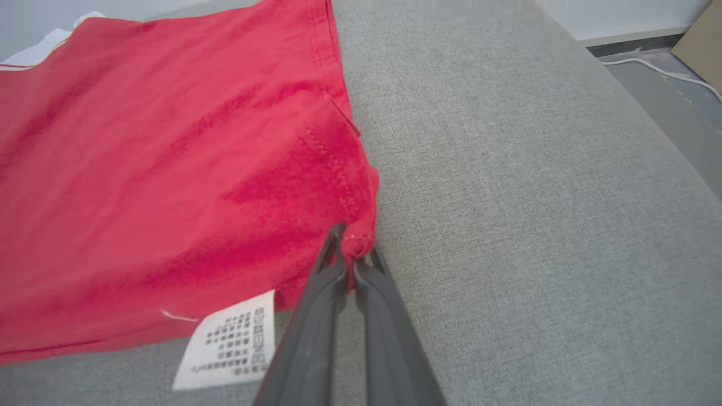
The spot at pixel (545, 221) is how far from the camera, in millimeters?

158

The spot at pixel (443, 26) is how far from the camera, in millimeters?

244

The spot at pixel (214, 139) is how far from the camera, in millimeters?

186

The spot at pixel (654, 347) is how far from the camera, in millimeters?

132

